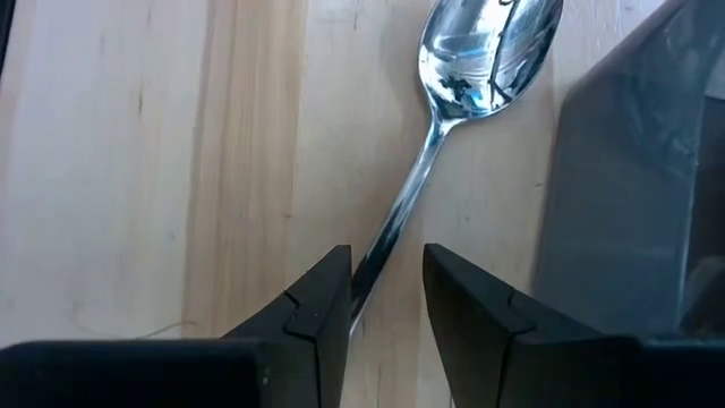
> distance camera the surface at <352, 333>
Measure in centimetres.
approx. 11.4 cm
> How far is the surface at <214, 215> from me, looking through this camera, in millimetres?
approx. 117 mm
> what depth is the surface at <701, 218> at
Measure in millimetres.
approx. 116 mm
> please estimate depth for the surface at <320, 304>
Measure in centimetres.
approx. 6.9 cm
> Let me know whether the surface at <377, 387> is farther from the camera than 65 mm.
yes
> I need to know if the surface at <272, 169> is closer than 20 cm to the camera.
yes
